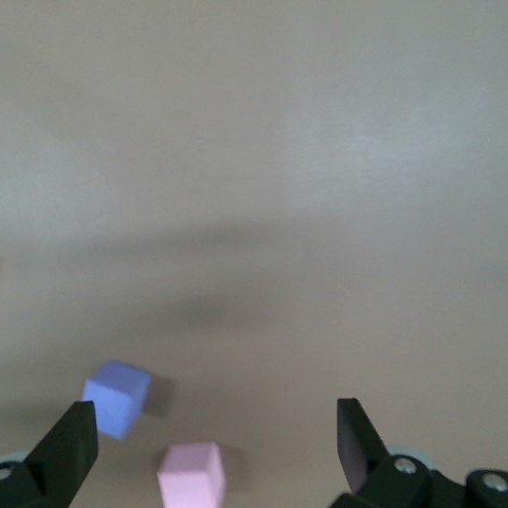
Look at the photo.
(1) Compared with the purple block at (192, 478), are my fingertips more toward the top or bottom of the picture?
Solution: top
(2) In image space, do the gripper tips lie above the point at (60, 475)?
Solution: yes
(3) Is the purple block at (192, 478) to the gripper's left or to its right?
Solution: left
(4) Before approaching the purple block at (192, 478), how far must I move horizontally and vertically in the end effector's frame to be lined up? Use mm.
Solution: left 50 and down 243
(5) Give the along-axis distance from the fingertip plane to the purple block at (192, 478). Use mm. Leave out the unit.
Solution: 296
